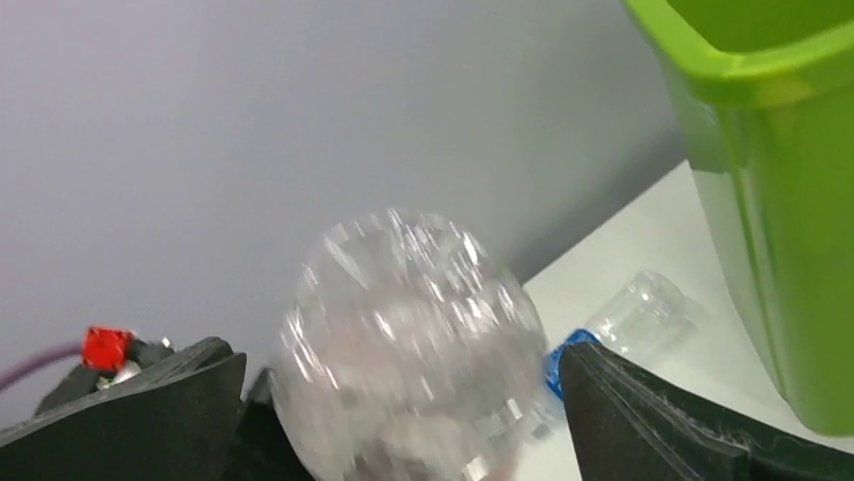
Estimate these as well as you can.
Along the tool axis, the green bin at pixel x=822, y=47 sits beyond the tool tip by 14.8 centimetres.
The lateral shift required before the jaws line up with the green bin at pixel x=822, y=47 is 17.6 centimetres right.
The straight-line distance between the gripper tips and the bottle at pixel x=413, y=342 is 3.2 centimetres.
